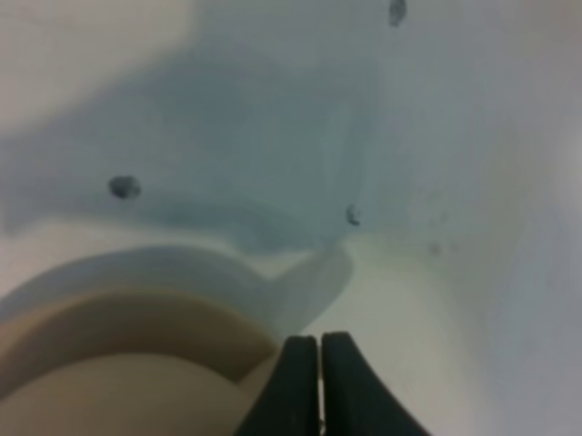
Input: Is the spot at (458, 405) at less than 10 cm from the camera? Write 1 for yes and 0 for no.
Output: 0
Input: What distance is the spot at (514, 197) from the camera at, in centimetres? Number only.
Output: 18.6
Input: I'd like the distance from the camera to the spot at (63, 140). I need it in centimetres. Number only.
Output: 14.5
Input: The spot at (129, 47) vs the spot at (376, 196): is the first one nearer the camera? Write 1 for yes and 0 for no.
Output: 1
Input: Give the depth of the spot at (119, 341) relative to the camera. I need it in centimetres. Number only.
Output: 15.6
Input: Please report the distance between the lens and the spot at (58, 225). I need it in centimetres. Number only.
Output: 15.0
